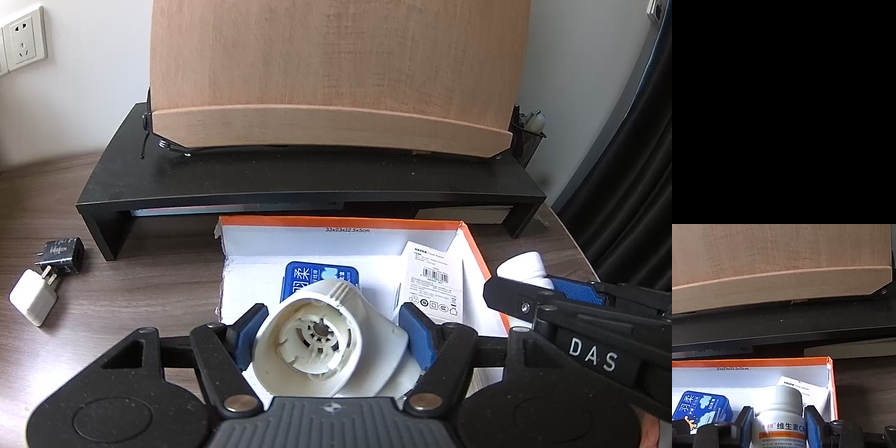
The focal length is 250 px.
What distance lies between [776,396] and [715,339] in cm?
17.1

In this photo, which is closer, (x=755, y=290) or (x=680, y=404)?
(x=680, y=404)

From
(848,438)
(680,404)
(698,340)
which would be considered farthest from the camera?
(698,340)

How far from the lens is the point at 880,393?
28.8 cm

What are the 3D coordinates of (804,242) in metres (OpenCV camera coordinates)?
(0.025, -0.112, 0.292)

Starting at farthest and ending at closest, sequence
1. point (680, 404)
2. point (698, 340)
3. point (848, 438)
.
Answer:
point (698, 340), point (680, 404), point (848, 438)

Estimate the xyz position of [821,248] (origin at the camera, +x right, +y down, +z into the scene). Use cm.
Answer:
(4.5, -10.7, 29.4)

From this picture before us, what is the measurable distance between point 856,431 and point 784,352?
0.758 ft

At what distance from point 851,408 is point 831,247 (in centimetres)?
19.3

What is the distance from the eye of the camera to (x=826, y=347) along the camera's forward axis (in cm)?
31.7

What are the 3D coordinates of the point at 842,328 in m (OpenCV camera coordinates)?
(0.064, -0.009, 0.273)

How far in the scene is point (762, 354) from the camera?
31.2cm

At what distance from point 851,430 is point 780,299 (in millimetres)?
237

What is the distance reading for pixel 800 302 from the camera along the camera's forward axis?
31.8 centimetres

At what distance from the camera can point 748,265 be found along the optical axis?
304 mm

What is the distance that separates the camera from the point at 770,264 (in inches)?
11.93

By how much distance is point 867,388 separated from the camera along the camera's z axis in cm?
29.7

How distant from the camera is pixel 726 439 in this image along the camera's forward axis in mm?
94

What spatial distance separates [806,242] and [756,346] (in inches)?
5.51

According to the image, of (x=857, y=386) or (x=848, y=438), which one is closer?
(x=848, y=438)

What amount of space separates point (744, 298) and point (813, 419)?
8.78 inches

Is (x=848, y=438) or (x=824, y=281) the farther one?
(x=824, y=281)

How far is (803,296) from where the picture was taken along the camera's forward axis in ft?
1.006
